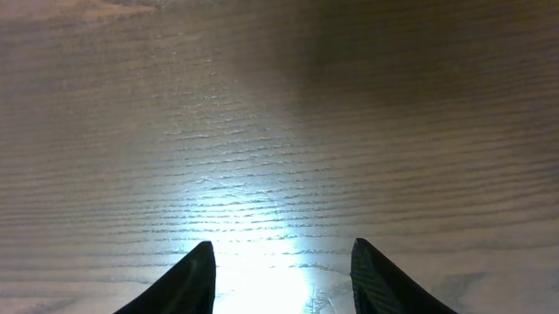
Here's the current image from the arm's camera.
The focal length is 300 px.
Looking through the camera, the point at (399, 249) is about 19.0 centimetres away.
The segment joining the point at (330, 223) and the point at (33, 84) has a length of 20.2 centimetres.
From the look of it, the point at (65, 224) is 19.7 centimetres from the camera.
The distance between the lens and the point at (369, 156) is 18.1 centimetres.
